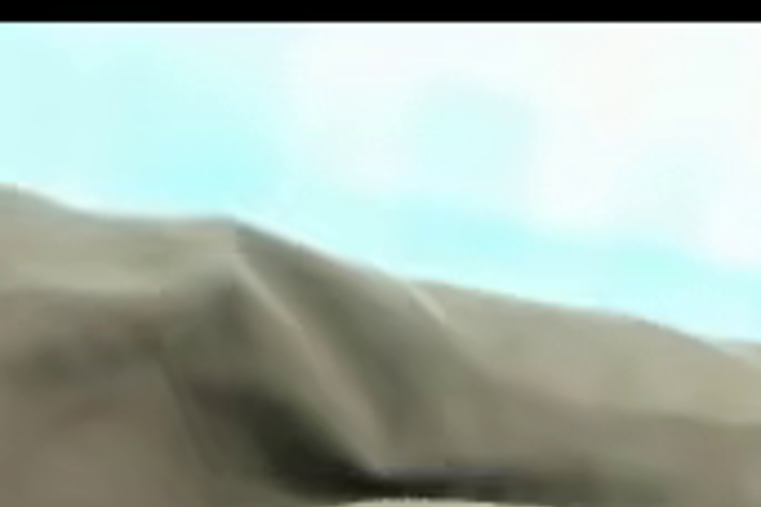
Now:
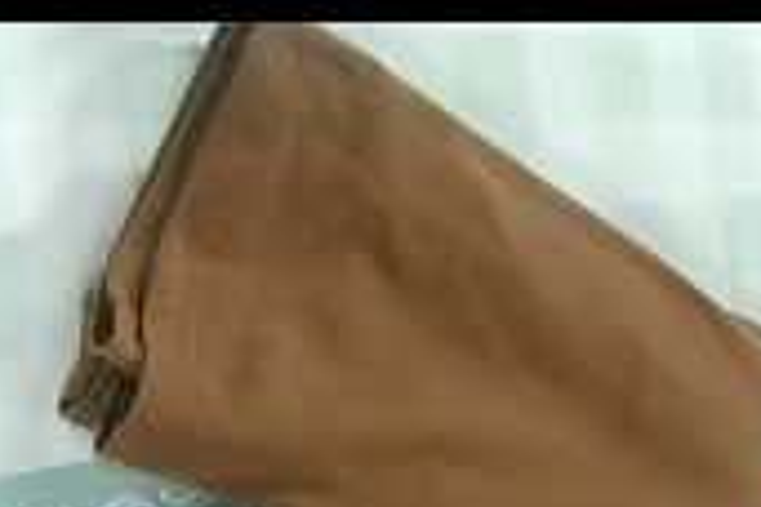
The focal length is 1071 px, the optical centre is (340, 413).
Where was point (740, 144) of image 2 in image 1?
out of view
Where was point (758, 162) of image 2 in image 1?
out of view
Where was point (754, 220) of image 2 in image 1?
out of view
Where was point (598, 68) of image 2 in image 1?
out of view
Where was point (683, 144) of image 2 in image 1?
out of view
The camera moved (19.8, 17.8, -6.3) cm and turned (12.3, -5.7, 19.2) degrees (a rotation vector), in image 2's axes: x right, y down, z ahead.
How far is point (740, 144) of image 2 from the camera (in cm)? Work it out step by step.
In image 1: out of view, so can't triangulate
Estimated depth ≈ 53.1 cm
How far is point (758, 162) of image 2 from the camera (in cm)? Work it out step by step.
In image 1: out of view, so can't triangulate
Estimated depth ≈ 53.7 cm
